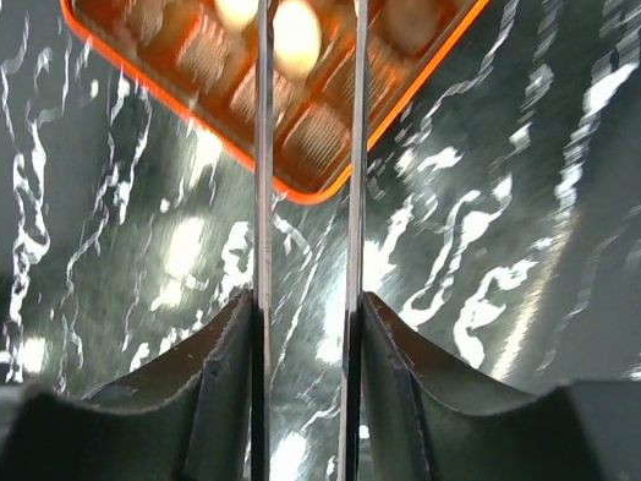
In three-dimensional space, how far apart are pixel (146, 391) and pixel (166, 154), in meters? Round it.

approx 0.27 m

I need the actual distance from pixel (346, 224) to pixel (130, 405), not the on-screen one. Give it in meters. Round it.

Close to 0.26 m.

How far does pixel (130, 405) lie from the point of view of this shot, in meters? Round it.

0.07 m or so.

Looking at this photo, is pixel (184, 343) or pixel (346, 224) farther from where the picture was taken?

It's pixel (346, 224).

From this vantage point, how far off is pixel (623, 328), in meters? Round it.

That's 0.32 m.

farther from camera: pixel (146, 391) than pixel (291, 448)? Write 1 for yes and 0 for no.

0

